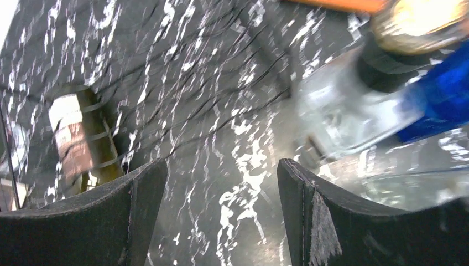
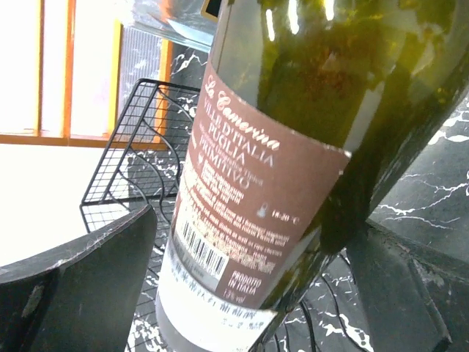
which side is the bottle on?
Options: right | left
right
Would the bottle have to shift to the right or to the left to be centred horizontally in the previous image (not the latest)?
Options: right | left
right
